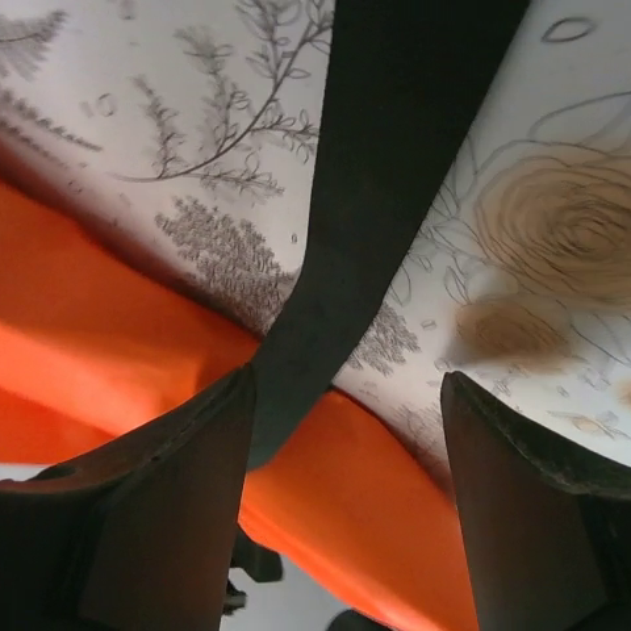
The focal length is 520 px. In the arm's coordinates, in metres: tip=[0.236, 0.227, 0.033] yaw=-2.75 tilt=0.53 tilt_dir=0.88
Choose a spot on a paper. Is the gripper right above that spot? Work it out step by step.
Paper: pixel (585, 270)
Spot straight below the gripper: (372, 334)
Error right in the image ≈ 0.039 m
Error up in the image ≈ 0.062 m
Image right, in the arm's axes = (cos(yaw), sin(yaw)) = (cos(-2.75), sin(-2.75)) = (-0.924, -0.382)
Image up, in the arm's axes = (-sin(yaw), cos(yaw)) = (0.382, -0.924)
Move = error right × image right + error up × image up = 0.039 × (-0.924, -0.382) + 0.062 × (0.382, -0.924) = (-0.012, -0.072) m
Goal = tip + move = (0.236, 0.227) + (-0.012, -0.072) = (0.224, 0.155) m
Distance to move = √((-0.012)² + (-0.072)²) = 0.073 m
Lined up (within 0.02 m)? 0.073 ≥ 0.02, so no
